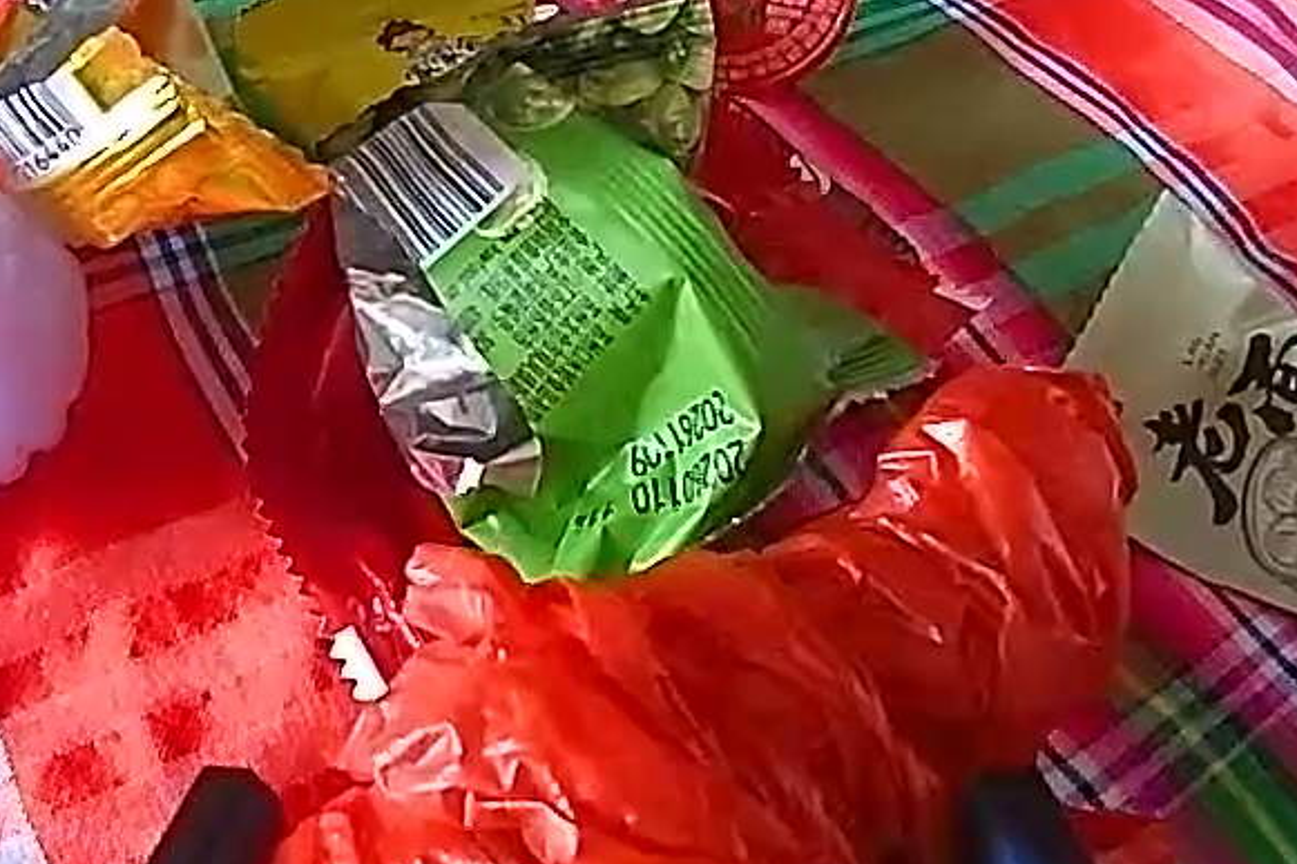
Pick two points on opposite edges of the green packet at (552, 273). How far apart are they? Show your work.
Actual span ≈ 6.0 cm
Edges: (418, 107), (745, 512)
Span in pixels = sqrt((745 - 418)^2 + (512 - 107)^2) = 521 px
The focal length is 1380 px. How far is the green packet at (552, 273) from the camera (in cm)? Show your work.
Distance = focal length * actual span / span in pixels = 1380 * 6.0 / 521 = 15.9 cm
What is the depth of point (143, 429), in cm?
17.6
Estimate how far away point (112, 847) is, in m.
0.138
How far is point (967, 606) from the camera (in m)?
0.116
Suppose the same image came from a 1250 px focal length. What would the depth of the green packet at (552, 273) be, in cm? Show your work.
Distance = focal length * actual span / span in pixels = 1250 * 6.0 / 521 = 14.4 cm
